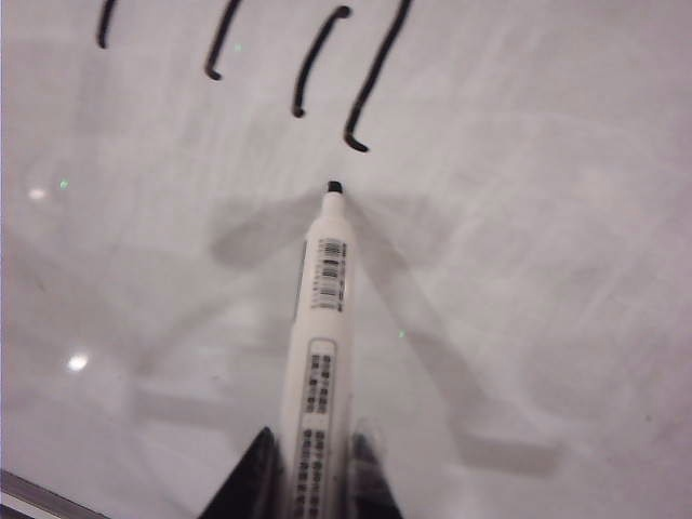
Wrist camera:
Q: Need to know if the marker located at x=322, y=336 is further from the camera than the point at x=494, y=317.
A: no
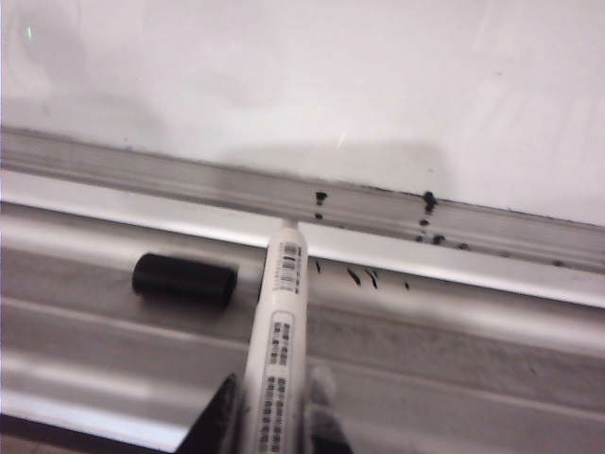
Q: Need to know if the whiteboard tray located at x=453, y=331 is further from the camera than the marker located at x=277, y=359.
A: yes
